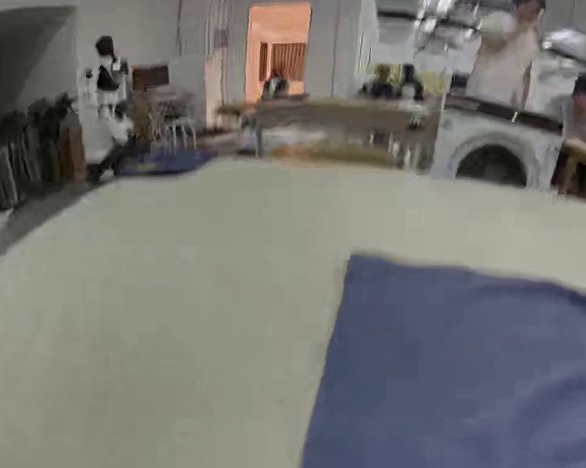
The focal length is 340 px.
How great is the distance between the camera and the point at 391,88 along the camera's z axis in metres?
2.642

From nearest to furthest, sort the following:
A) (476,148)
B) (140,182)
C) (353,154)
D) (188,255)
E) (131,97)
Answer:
(188,255), (140,182), (476,148), (353,154), (131,97)

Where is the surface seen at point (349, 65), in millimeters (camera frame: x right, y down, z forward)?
(824, -3093, 5786)

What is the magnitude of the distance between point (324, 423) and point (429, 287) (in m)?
0.242

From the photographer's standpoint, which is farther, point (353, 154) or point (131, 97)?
point (131, 97)

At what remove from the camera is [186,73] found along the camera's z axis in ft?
18.455

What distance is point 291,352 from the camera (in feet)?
1.058

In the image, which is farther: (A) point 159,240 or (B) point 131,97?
(B) point 131,97

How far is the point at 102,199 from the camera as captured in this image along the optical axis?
837 mm

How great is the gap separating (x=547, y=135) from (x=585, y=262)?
1.065m

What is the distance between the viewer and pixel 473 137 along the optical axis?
134.3 centimetres

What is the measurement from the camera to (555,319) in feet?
1.084

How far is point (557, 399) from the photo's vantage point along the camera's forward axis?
0.739ft

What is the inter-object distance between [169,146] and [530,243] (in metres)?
4.575

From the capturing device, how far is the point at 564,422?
20.1 cm

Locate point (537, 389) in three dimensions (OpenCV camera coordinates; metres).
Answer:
(0.233, 0.142, 0.241)

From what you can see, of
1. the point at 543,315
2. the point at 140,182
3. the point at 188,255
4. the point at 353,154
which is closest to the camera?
the point at 543,315

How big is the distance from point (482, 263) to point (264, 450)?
1.395ft

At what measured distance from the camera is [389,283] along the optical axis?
16.51 inches

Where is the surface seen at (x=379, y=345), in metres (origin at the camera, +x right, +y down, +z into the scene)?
(0.085, 0.111, 0.320)

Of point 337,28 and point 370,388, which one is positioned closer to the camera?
point 370,388

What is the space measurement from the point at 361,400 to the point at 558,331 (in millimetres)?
268

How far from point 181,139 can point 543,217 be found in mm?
4467
